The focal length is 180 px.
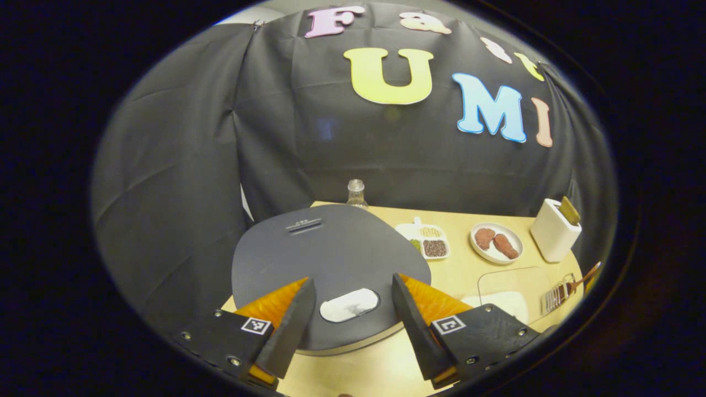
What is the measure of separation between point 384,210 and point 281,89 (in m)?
0.816

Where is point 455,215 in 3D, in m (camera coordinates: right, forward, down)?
(0.476, 0.722, 0.073)

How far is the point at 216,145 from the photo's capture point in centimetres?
55.7

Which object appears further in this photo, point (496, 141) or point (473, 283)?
point (496, 141)

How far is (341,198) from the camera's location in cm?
84.8

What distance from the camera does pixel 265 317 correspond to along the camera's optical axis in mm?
80

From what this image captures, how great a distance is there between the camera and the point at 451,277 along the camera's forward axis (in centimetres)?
40.2

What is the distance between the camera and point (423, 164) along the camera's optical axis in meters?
0.709

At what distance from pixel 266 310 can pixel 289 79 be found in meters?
0.902

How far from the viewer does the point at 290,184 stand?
32.42 inches

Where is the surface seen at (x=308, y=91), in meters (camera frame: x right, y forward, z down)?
(-0.193, 0.609, -0.547)

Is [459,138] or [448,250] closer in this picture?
[448,250]

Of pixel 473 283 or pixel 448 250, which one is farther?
pixel 448 250

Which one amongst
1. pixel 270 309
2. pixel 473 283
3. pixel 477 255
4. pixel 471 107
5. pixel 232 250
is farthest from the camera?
pixel 232 250

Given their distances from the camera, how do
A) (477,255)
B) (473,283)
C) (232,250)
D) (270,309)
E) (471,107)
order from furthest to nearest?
(232,250)
(471,107)
(477,255)
(473,283)
(270,309)

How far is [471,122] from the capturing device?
1.854 feet

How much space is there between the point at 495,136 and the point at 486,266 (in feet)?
2.095

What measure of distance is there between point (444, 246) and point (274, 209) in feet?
2.631

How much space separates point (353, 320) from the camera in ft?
0.403

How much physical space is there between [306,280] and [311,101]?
766 mm

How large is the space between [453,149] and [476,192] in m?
0.281

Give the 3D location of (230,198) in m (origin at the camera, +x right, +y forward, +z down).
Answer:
(-0.550, 0.654, -0.016)

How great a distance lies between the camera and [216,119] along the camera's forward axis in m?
0.523
